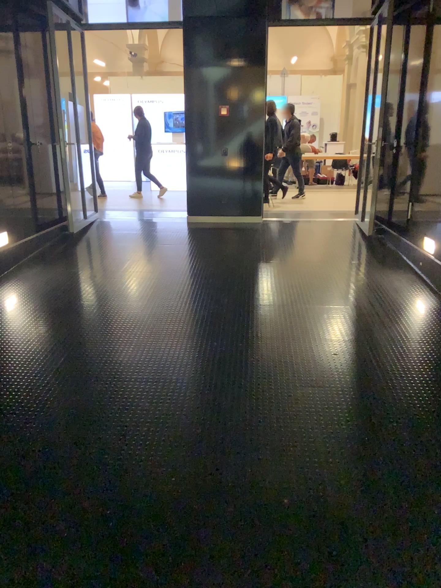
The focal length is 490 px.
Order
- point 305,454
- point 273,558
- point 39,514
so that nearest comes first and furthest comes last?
point 273,558, point 39,514, point 305,454

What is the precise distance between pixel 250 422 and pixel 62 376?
1.19 meters

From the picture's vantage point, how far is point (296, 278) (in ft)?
14.9

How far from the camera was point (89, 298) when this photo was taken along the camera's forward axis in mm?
4129

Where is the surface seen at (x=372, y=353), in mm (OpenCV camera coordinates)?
(981, 400, 3184)

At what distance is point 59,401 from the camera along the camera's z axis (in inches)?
105

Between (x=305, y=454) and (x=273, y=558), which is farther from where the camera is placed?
(x=305, y=454)

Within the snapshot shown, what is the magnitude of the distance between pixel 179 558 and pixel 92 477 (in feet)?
1.92

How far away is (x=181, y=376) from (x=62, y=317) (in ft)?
4.36

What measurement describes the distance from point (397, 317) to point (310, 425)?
1585 mm

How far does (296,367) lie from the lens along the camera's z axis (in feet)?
9.89

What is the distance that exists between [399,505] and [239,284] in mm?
2645

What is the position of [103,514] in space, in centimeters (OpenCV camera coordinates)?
(-47, 88, 193)

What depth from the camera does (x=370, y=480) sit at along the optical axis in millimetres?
2096

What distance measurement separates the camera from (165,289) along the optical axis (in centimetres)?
432

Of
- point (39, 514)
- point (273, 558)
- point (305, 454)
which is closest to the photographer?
point (273, 558)

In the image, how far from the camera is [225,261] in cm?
498

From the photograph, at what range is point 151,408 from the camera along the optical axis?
2.62 m

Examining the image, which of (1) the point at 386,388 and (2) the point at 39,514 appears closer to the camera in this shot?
(2) the point at 39,514

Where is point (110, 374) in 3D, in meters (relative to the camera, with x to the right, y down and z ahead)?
(-0.67, 0.50, 2.95)

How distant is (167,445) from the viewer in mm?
2330

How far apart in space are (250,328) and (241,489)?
160 cm

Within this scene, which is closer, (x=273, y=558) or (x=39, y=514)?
(x=273, y=558)
